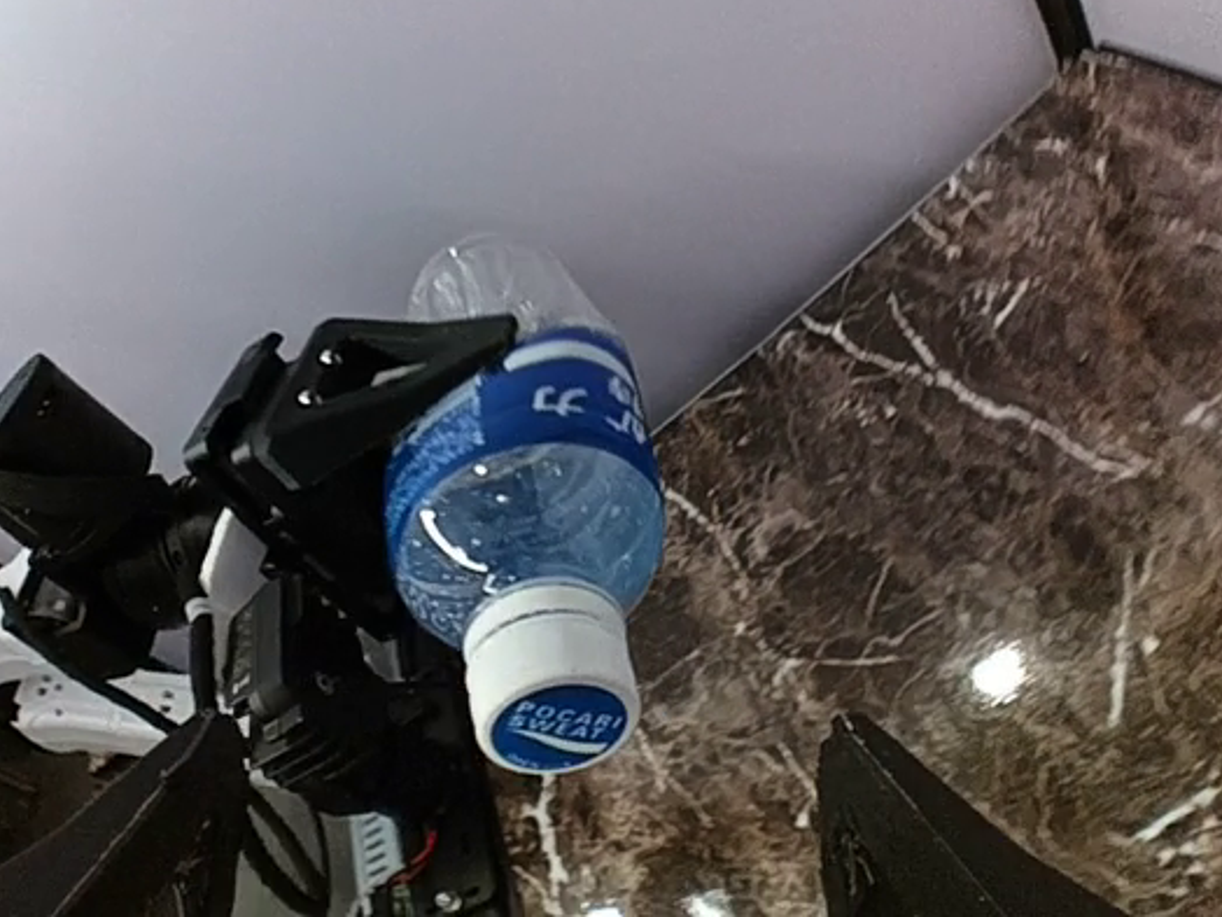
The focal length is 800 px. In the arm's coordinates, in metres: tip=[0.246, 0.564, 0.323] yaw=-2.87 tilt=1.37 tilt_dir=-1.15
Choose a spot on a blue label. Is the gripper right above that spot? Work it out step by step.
Blue label: at (558, 729)
Where the gripper would land: (977, 914)
Gap right in the picture ≈ -0.016 m
Gap up in the picture ≈ 0.020 m
Picture right, in the arm's axes = (cos(yaw), sin(yaw)) = (cos(-2.87), sin(-2.87)) = (-0.963, -0.268)
Picture up, in the arm's axes = (-sin(yaw), cos(yaw)) = (0.268, -0.963)
Move = gap right × picture right + gap up × picture up = -0.016 × (-0.963, -0.268) + 0.020 × (0.268, -0.963) = (0.021, -0.015) m
Target = tip + move = (0.246, 0.564) + (0.021, -0.015) = (0.267, 0.549) m
Distance to move = √(0.021² + (-0.015)²) = 0.026 m
Lined up (within 0.02 m)? 0.026 ≥ 0.02, so no
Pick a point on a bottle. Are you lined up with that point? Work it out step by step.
Bottle: at (521, 486)
Where the gripper would land: (977, 914)
Gap right in the picture ≈ -0.015 m
Gap up in the picture ≈ 0.069 m
Picture right, in the arm's axes = (cos(yaw), sin(yaw)) = (cos(-2.87), sin(-2.87)) = (-0.963, -0.268)
Picture up, in the arm's axes = (-sin(yaw), cos(yaw)) = (0.268, -0.963)
Move = gap right × picture right + gap up × picture up = -0.015 × (-0.963, -0.268) + 0.069 × (0.268, -0.963) = (0.033, -0.062) m
Target = tip + move = (0.246, 0.564) + (0.033, -0.062) = (0.279, 0.502) m
Distance to move = √(0.033² + (-0.062)²) = 0.070 m
Lined up (within 0.02 m)? 0.070 ≥ 0.02, so no
